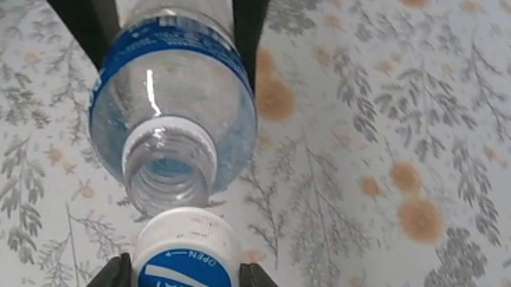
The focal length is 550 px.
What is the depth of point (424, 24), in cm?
56.7
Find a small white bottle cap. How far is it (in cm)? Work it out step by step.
Position in the image: (186, 255)
Edge pixels: (132, 266), (239, 266)
Size in pixels = 239 − 132 = 107 px
True size ≈ 2.7 cm
Distance from the camera = focal length × true size / size in pixels = 550 × 2.7 / 107 = 13.9 cm
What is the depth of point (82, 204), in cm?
44.1
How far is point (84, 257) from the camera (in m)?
0.43
